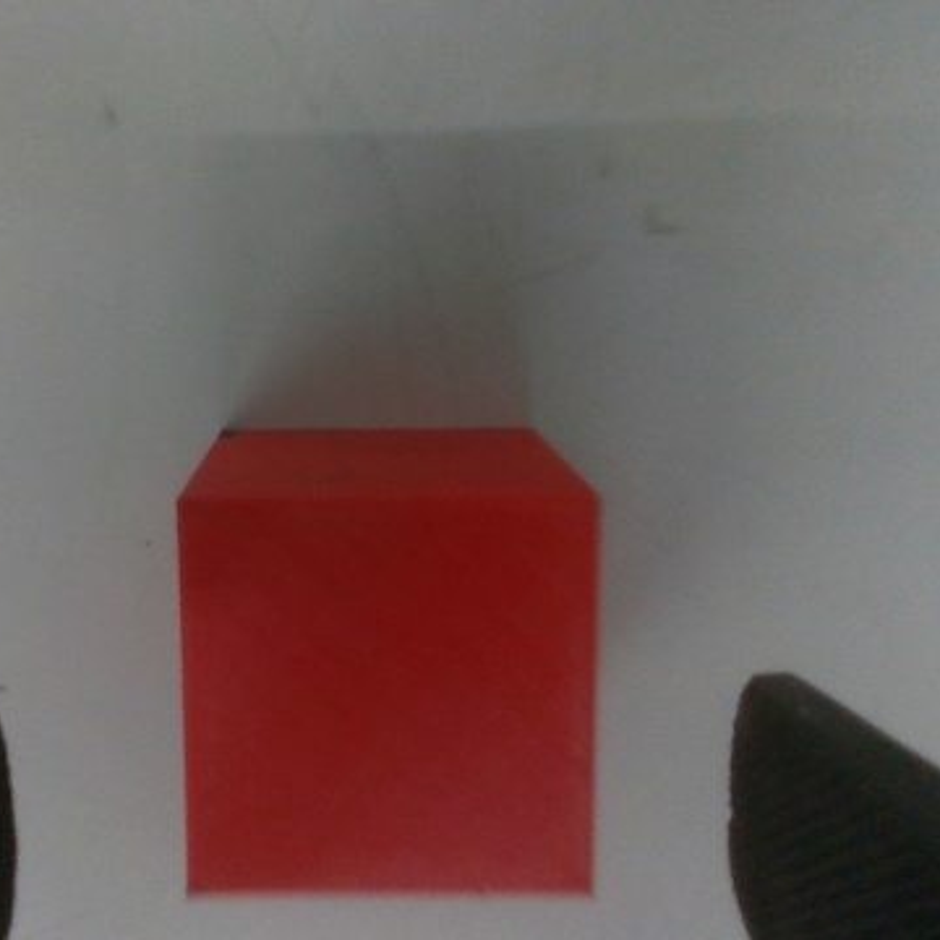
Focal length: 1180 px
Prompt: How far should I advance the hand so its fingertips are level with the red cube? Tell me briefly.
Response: 0.9 cm.

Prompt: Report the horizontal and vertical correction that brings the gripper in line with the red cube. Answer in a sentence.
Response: Correction is 0.1 cm to the right and 0.6 cm up.

